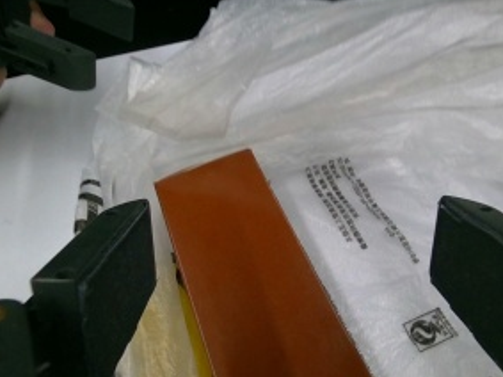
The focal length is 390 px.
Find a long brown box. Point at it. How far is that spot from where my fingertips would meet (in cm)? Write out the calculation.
Where the fingertips would meet: pixel (291, 216), depth ≈ 11.2 cm
Long brown box: pixel (285, 361), depth ≈ 12.7 cm
Forward = object depth - fingertip depth = 12.7 - 11.2 = 1.5 cm
Right of the fingertips ≈ -0.1 cm
Down from the fingertips ≈ 4.9 cm
Straight-line distance = √(forward² + right² + down²) = √(1.5² + (-0.1)² + 4.9²) = 5.1 cm
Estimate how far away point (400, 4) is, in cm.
14.2
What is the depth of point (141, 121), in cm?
18.4
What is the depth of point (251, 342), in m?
0.13
